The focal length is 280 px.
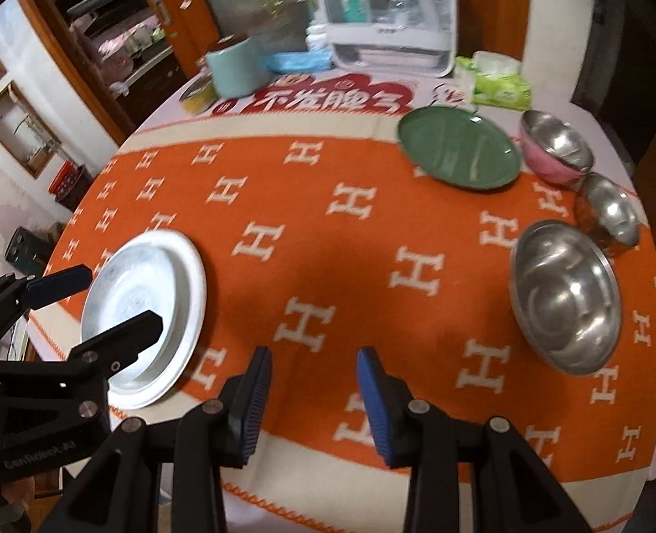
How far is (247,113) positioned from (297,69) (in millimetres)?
176

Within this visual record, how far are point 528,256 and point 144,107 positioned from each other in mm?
1722

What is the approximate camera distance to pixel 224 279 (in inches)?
11.49

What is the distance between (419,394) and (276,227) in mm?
229

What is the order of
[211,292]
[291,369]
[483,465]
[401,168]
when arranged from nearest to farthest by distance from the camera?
1. [483,465]
2. [291,369]
3. [211,292]
4. [401,168]

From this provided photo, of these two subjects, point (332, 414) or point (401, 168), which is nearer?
point (332, 414)

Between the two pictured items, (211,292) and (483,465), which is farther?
(211,292)

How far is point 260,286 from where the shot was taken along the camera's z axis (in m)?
0.282

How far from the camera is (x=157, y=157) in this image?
0.448 meters

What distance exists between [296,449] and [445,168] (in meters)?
0.351

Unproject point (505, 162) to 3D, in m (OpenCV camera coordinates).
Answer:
(0.239, -0.141, 0.300)

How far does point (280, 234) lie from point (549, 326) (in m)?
0.309

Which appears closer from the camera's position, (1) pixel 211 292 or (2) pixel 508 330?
(2) pixel 508 330

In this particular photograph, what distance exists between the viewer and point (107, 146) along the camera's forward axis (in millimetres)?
1082

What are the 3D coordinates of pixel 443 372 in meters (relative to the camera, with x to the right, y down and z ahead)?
(0.102, 0.091, 0.217)

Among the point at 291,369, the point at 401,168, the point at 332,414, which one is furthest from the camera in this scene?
the point at 401,168

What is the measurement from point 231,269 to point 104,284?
8.22 inches

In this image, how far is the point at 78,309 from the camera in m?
0.313

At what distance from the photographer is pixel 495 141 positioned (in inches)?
12.59

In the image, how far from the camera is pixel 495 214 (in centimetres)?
28.1

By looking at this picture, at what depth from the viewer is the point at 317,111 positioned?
41.6 centimetres

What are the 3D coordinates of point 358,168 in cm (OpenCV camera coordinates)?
(4.0, -12.4, 33.8)

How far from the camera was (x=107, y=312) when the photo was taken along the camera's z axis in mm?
292
